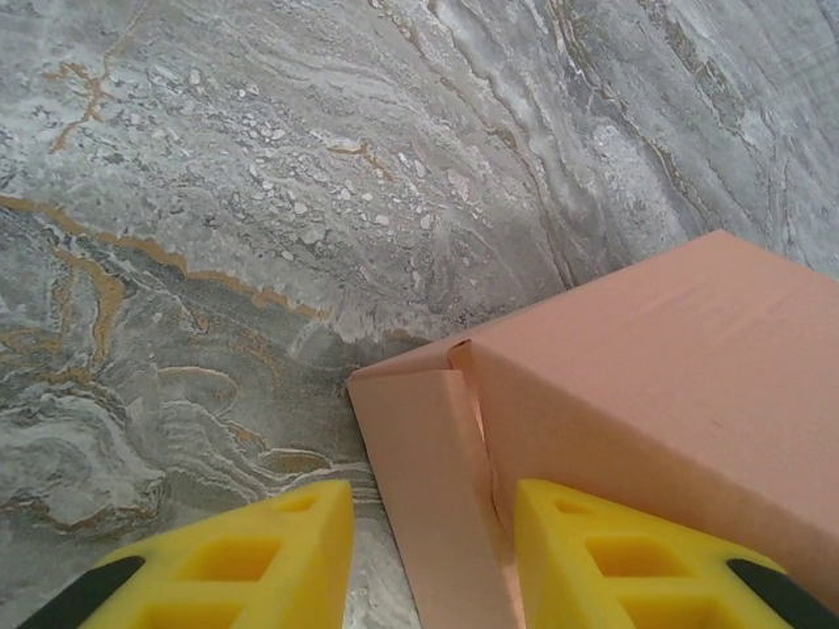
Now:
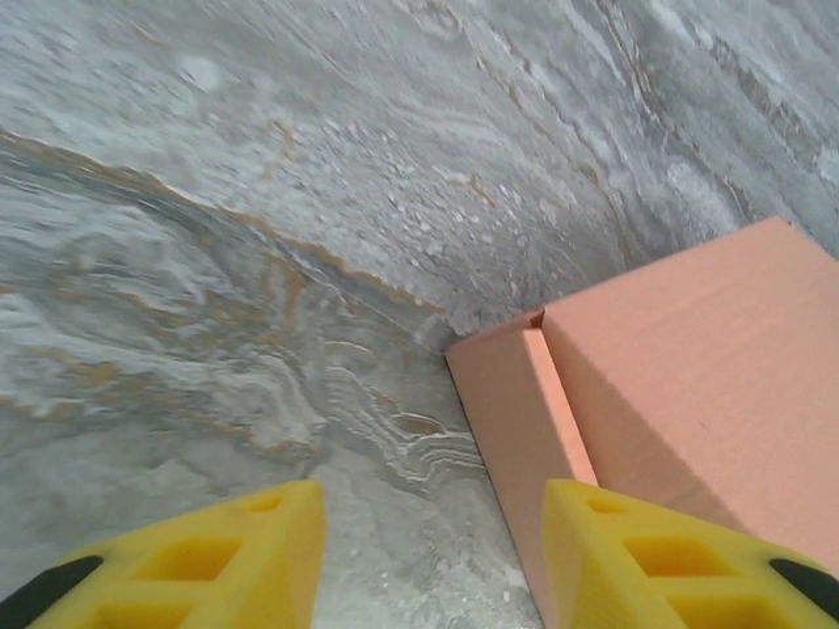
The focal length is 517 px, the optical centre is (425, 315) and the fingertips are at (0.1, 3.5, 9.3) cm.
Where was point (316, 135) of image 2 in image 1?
[139, 87]
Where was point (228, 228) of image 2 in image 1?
[1, 221]
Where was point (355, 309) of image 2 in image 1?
[204, 322]
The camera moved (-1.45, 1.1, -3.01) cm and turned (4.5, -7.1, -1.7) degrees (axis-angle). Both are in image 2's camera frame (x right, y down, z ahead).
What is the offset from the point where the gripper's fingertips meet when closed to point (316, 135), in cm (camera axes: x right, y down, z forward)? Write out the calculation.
Match in image 1: (139, 87)
Lens distortion: small
Without the rotation = (139, 87) rotated by (-4.5, 7.1, 1.7) degrees = (230, 138)
Shift in x = 230 - 316 = -86 px
Pixels from centre = 230 - 425 = -195 px
Depth = (focal length * move right - pixels from centre * move ahead) / shift = (517 * (-1.45) - (-195) * (-3.01)) / (-86) = (-749.65 - 586.95) / (-86) = -1336.6 / (-86) = 15.5 cm
Right of the camera = (x - centre x) * depth / focal length = (316 - 425) * 15.5 / 517 = -3.3 cm
Down from the camera = (y - centre y) * depth / focal length = (135 - 315) * 15.5 / 517 = -5.4 cm
From the fingertips = (right, down, depth) - fingertips = (-3.3, -5.4, 15.5) - (0.1, 3.5, 9.3) = (-3.4, -8.9, 6.2) cm
Between the fingers? no
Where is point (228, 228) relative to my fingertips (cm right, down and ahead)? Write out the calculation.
Match in image 1: (1, 221)
Lens distortion: small
Without the rotation = (1, 221) rotated by (-4.5, 7.1, 1.7) degrees = (105, 258)
Shift in x = 105 - 228 = -123 px
Pixels from centre = 105 - 425 = -320 px
Depth = (focal length * move right - pixels from centre * move ahead) / shift = (517 * (-1.45) - (-320) * (-3.01)) / (-123) = (-749.65 - 963.2) / (-123) = -1712.85 / (-123) = 13.9 cm
Right of the camera = (x - centre x) * depth / focal length = (228 - 425) * 13.9 / 517 = -5.3 cm
Down from the camera = (y - centre y) * depth / focal length = (228 - 315) * 13.9 / 517 = -2.3 cm
From the fingertips = (right, down, depth) - fingertips = (-5.3, -2.3, 13.9) - (0.1, 3.5, 9.3) = (-5.4, -5.8, 4.6) cm
Between the fingers? no
